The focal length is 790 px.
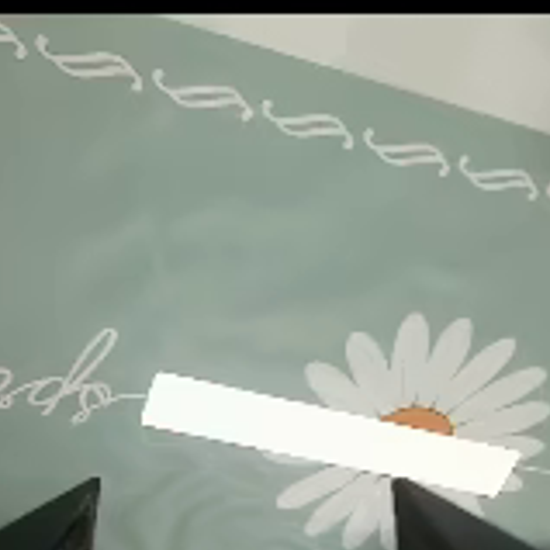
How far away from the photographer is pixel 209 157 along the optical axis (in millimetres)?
266

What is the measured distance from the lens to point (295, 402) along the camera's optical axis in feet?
1.03

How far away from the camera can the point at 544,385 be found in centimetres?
32.9

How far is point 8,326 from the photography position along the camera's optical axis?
0.930 feet

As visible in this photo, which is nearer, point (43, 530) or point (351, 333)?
point (43, 530)

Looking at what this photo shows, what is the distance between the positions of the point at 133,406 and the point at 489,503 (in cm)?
16.9

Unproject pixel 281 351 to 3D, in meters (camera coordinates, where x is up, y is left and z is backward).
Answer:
(-0.029, -0.003, -0.304)

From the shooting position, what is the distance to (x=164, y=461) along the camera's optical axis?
1.050 ft

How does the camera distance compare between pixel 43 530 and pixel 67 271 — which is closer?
pixel 43 530

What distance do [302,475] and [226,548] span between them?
5.2 centimetres

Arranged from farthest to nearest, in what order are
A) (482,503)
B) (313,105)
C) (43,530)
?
(482,503) → (313,105) → (43,530)

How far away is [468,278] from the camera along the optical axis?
0.30m

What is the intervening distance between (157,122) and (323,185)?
0.06 metres

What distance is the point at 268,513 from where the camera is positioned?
341 mm

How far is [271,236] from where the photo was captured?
0.28 meters

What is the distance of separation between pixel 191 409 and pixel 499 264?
130 mm

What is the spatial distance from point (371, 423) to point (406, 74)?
0.14 m

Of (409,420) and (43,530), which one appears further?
(409,420)

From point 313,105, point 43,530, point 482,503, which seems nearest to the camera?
point 43,530

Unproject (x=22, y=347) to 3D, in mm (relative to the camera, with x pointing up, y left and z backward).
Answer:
(-27, 93, -288)

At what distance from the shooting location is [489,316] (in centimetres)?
31.0

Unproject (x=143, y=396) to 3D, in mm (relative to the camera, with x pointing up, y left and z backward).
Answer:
(-47, 51, -304)

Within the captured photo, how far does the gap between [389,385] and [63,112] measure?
0.16m
